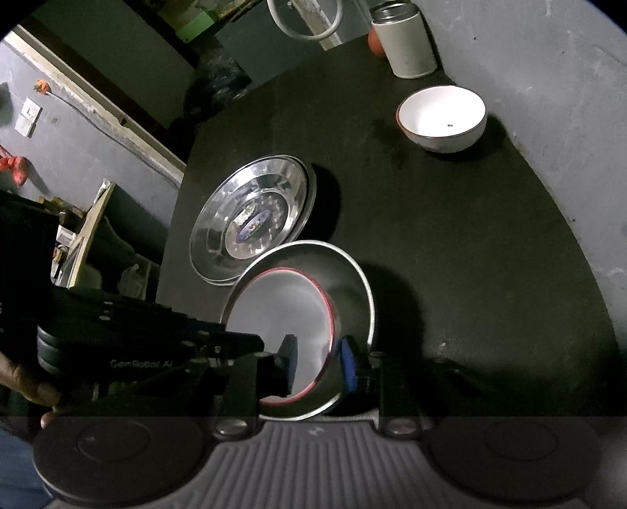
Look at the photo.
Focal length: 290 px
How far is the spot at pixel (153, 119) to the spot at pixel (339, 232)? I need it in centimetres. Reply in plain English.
The vector from the spot at pixel (153, 119) to the spot at pixel (339, 232) has a length of 108.0 cm.
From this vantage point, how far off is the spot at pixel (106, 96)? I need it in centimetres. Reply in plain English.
Measured from the camera, the spot at pixel (106, 96) is 68.5 cm away.
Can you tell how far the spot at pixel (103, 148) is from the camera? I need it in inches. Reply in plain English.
The depth of the spot at pixel (103, 148) is 31.5 in.
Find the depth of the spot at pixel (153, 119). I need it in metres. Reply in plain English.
From the viewpoint of this photo, the spot at pixel (153, 119) is 0.898 m away.
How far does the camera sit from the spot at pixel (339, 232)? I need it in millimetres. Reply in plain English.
The camera sees the spot at pixel (339, 232) at a depth of 263 mm.
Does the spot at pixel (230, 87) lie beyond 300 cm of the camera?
no
